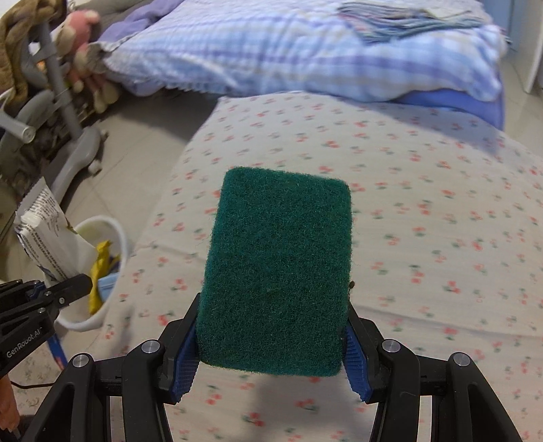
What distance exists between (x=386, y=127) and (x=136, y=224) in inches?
28.78

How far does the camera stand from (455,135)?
0.279 metres

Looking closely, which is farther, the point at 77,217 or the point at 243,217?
the point at 77,217

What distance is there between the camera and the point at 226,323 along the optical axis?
0.076 m

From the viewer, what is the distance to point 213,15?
1.716ft

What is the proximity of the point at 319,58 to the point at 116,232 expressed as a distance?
41.9 centimetres

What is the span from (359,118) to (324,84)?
90 millimetres

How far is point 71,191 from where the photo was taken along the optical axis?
2.966ft

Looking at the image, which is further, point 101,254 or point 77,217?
point 77,217

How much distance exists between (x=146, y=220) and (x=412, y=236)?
0.726 metres

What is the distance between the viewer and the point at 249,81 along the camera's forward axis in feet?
1.587

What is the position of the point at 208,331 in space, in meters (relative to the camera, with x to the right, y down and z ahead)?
(-0.021, 0.033, 0.076)

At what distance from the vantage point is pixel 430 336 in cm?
17.5

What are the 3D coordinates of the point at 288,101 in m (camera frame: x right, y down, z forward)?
(0.023, -0.205, 0.369)

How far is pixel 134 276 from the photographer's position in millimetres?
263

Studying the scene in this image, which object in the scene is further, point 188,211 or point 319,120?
point 319,120

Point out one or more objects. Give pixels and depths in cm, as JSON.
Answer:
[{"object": "scouring sponge", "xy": [276, 272], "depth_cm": 8.1}]

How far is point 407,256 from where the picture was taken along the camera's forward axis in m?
0.216
